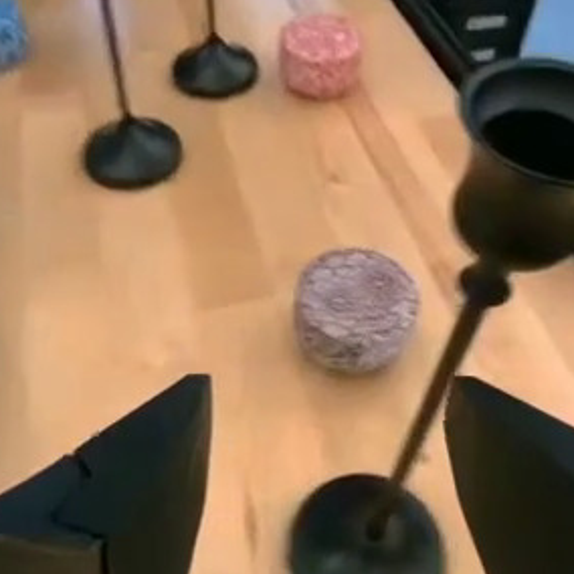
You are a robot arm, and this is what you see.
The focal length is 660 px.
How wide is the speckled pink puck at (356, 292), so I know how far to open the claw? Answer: Roughly 2.4 in.
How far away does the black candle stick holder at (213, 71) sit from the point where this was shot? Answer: Roughly 19.8 in.
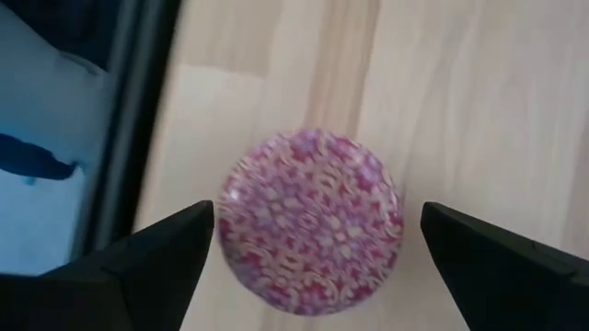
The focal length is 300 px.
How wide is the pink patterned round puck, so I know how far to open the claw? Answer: Roughly 2.2 in.
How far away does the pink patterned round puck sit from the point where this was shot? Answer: Roughly 3.4 in.
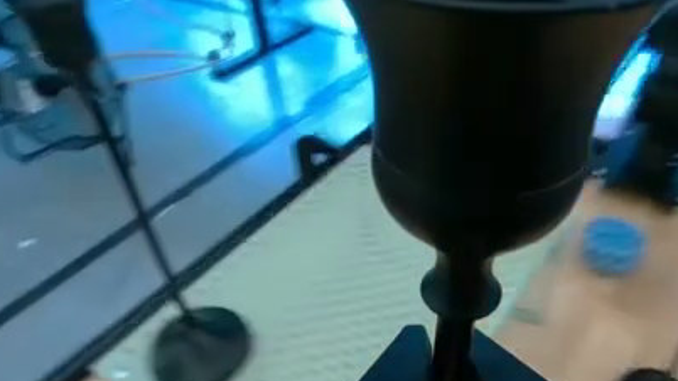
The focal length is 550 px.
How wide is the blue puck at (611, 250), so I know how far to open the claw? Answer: Roughly 2.4 in.
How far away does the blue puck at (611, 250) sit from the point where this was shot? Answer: Roughly 22.7 in.
